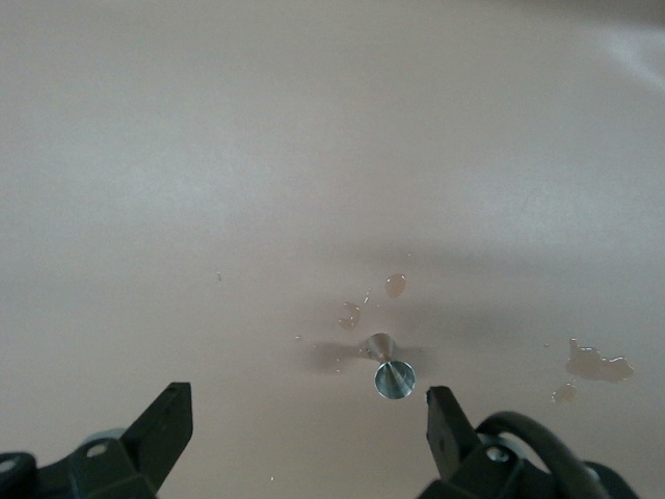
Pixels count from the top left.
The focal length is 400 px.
(1) What's the camera depth reading for the spot at <108, 259>? Measure in cm.
Solution: Around 54.6 cm.
(2) Tell me the distance from the viewpoint to the spot at <101, 330>. Measure in cm.
Solution: It's 55.5 cm away.
(3) Say the depth of the spot at <362, 96>. Measure in cm.
Solution: 54.4 cm or so.
(4) what is distance of the spot at <419, 84> to the camera
Measure in cm.
Solution: 54.7 cm.
(5) please estimate depth for the spot at <585, 366>
Measure in cm.
Solution: Approximately 60.2 cm.
(6) Calculate the distance from the spot at <362, 96> to the spot at <585, 366>. Measure in cm.
Solution: Looks like 51.6 cm.
